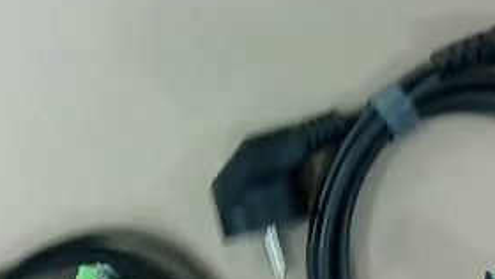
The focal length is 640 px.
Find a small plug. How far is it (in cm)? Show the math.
Location: (260, 184)
Edge pixels: (229, 162), (307, 195)
Apparent span = √((307 − 229)² + (195 − 162)²) = 85 px
Physical span ≈ 3.3 cm
Distance from the camera = focal length × physical span ÷ apparent span = 640 × 3.3 ÷ 85 = 24.8 cm
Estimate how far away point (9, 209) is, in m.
0.289
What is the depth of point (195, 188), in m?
0.276
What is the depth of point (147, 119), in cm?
28.4
